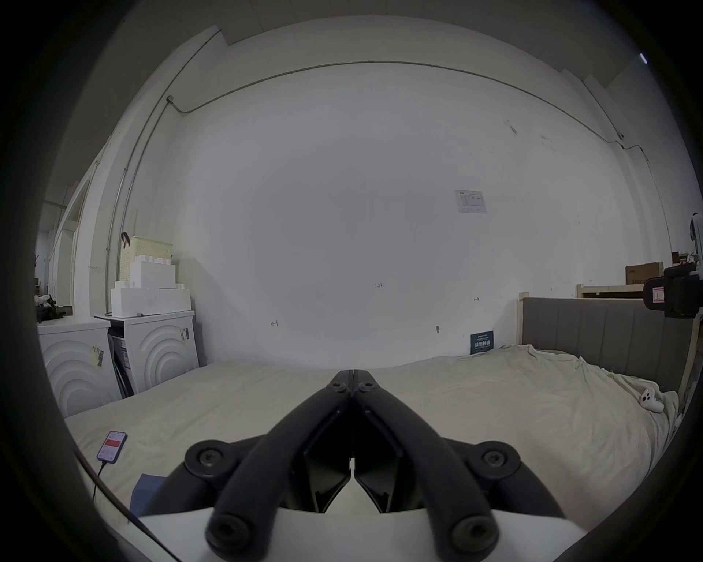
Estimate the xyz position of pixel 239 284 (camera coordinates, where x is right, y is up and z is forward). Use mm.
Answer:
(-731, -17, 1223)

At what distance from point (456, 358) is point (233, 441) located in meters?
1.130

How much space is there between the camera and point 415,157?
3.907 ft

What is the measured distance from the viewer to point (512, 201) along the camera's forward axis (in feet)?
3.729

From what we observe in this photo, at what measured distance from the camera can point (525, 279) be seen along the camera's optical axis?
1106 millimetres

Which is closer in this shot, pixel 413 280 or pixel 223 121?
pixel 413 280

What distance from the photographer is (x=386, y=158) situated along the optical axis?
3.932 ft

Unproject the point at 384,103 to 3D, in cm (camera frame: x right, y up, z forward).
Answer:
(25.2, 139.9, 122.2)

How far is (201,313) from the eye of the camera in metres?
1.238

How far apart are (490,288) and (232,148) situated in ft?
7.138

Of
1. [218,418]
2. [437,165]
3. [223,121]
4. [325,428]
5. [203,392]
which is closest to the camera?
[325,428]

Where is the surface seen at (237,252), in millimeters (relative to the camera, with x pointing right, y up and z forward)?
(-763, 192, 1233)

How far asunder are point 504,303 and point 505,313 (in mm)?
65

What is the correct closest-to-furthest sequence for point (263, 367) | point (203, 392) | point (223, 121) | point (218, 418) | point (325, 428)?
1. point (325, 428)
2. point (218, 418)
3. point (203, 392)
4. point (263, 367)
5. point (223, 121)

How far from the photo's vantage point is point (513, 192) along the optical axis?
113.8 cm

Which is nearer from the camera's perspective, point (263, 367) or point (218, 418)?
point (218, 418)

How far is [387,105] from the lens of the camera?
1219 mm

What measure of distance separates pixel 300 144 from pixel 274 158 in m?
0.209

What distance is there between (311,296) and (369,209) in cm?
62.2

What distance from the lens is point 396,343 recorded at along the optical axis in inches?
45.02

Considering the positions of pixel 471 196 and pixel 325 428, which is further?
pixel 471 196

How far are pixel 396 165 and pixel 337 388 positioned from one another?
140.0cm

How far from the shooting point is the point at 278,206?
1.224m
